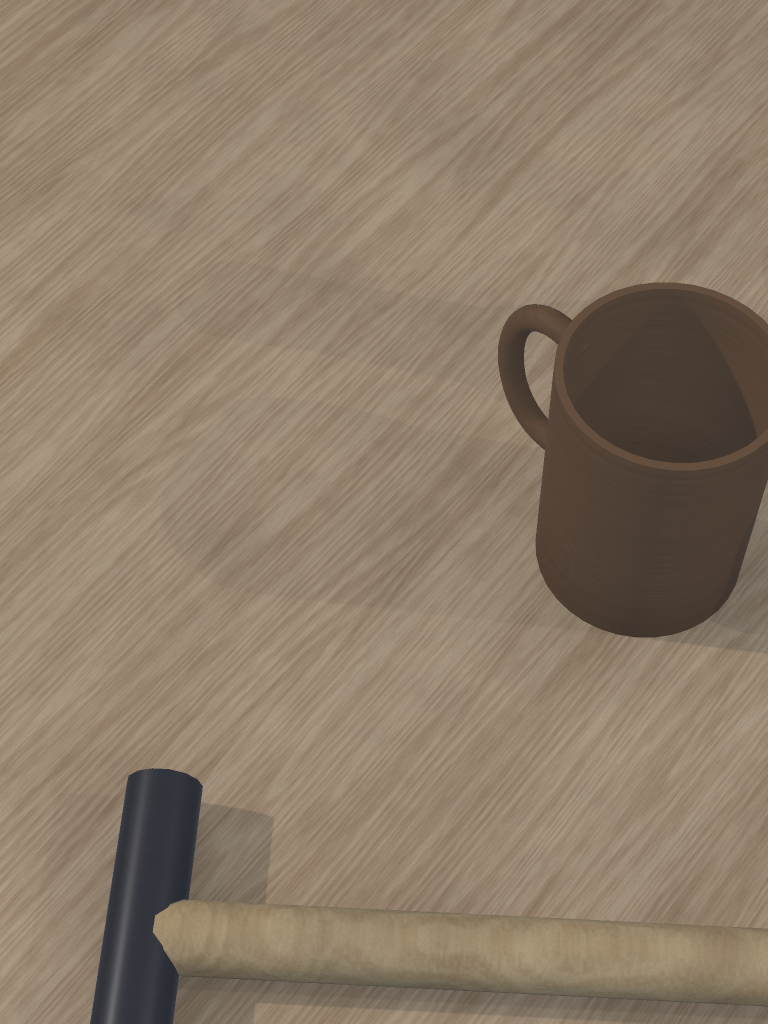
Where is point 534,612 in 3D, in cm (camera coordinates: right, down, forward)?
(5.8, 3.9, 64.7)

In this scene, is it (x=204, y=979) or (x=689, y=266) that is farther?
(x=689, y=266)

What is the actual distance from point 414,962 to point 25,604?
0.212 m

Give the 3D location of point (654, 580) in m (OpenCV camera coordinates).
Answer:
(0.097, 0.025, 0.605)

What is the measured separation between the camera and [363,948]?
550mm

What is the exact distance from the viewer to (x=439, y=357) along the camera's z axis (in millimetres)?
716

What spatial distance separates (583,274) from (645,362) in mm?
126

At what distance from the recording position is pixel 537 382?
0.707 meters

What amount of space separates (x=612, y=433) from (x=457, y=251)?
0.136 m

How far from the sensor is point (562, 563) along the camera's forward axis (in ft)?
2.058

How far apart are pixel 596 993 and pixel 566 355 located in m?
0.213

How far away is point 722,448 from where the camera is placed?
2.110 ft

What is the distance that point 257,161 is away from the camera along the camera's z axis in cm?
78.1

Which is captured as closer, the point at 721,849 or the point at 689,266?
the point at 721,849

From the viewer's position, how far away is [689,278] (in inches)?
29.03

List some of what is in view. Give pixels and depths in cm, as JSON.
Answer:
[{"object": "mug", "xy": [653, 404], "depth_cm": 64.5}]

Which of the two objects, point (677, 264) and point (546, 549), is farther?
point (677, 264)

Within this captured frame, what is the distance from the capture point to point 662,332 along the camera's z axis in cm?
60.9
